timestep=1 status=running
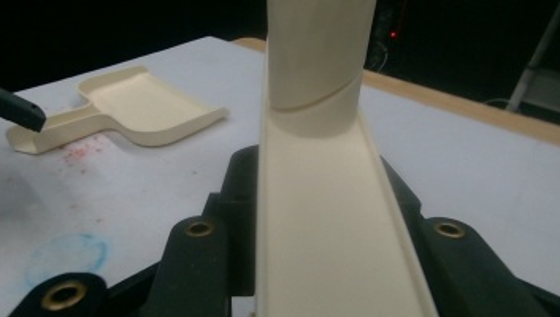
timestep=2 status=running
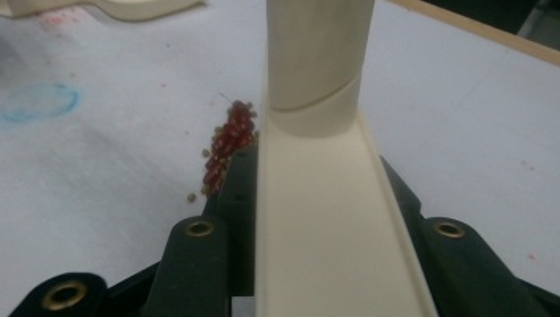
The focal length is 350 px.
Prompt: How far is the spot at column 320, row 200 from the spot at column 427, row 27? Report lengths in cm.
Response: 38.2 centimetres

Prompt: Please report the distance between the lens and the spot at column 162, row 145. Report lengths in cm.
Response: 22.3 centimetres

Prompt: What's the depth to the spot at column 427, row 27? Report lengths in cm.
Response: 39.2 centimetres

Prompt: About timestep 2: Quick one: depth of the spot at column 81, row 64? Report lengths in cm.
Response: 27.8 centimetres

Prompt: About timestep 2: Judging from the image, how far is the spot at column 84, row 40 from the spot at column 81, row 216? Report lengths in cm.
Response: 19.6 centimetres

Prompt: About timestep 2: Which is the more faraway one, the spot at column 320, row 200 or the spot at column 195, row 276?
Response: the spot at column 320, row 200

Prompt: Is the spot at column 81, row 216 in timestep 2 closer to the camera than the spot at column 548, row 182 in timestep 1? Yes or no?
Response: yes

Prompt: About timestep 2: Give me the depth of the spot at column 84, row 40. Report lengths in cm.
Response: 30.4 centimetres

